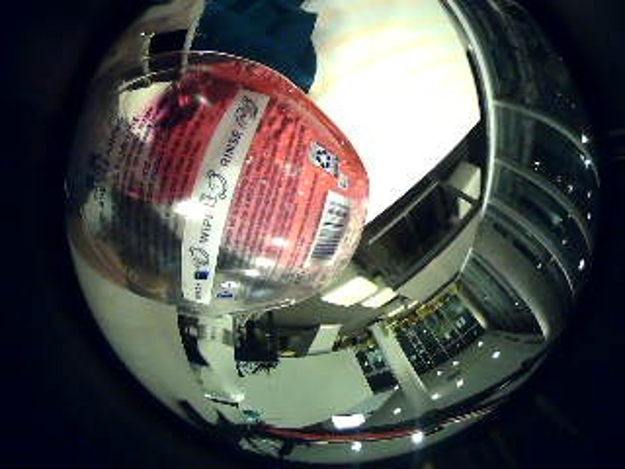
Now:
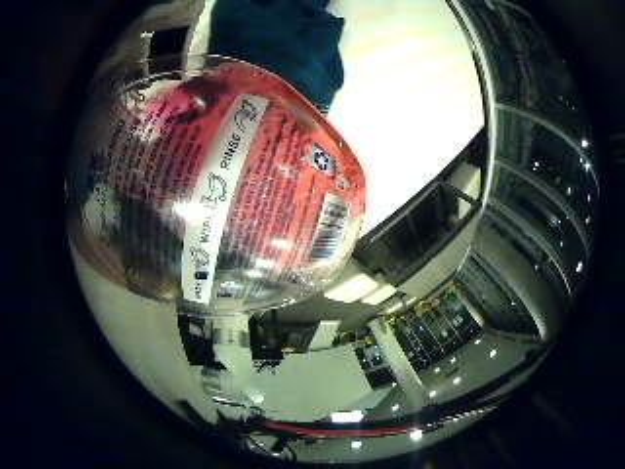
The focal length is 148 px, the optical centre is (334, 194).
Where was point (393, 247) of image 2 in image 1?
[392, 249]
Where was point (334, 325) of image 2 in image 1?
[335, 329]
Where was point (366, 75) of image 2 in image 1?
[344, 67]
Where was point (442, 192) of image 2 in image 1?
[442, 192]
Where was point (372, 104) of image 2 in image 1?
[352, 96]
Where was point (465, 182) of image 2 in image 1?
[465, 182]
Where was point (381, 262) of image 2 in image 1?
[380, 265]
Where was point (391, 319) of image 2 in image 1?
[393, 323]
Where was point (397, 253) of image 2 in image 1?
[396, 255]
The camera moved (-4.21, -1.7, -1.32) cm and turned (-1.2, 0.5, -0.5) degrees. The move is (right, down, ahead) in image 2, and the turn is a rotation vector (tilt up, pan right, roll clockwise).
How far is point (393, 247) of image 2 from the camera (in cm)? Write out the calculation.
Match in image 1: (392, 249)
Lens distortion: small
Without the rotation = (392, 249) rotated by (1.2, -0.5, 0.5) degrees = (390, 246)
Shift in x = 390 - 393 = -3 px, too small to triangulate
Depth: about 169.6 cm
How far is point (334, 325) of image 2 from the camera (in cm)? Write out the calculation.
Match in image 1: (335, 329)
Lens distortion: too large to triangulate
Depth: about 302.3 cm
